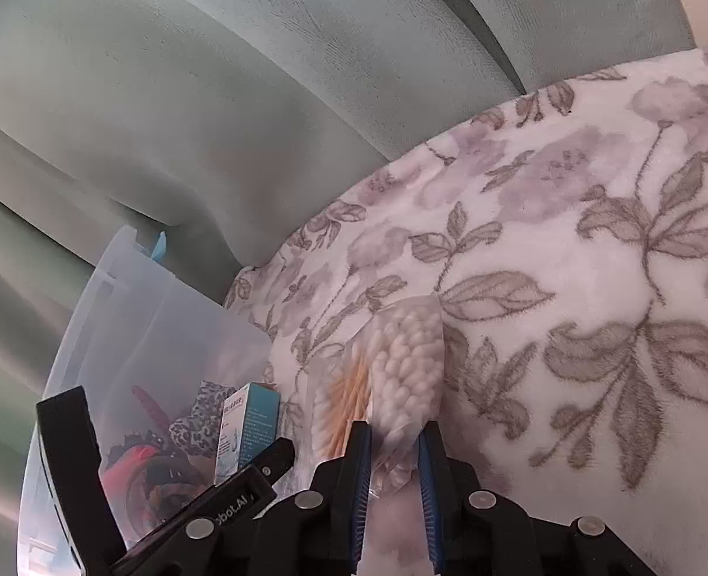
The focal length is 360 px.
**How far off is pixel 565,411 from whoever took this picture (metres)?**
Close to 0.095 metres.

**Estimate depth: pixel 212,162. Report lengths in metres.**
Looks like 0.290 metres.

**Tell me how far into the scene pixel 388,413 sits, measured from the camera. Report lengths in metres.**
0.128 metres or so.

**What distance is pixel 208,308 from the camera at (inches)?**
11.0 inches from the camera.

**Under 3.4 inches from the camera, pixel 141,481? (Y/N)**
N

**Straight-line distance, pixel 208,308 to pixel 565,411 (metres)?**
They're about 0.264 metres apart.

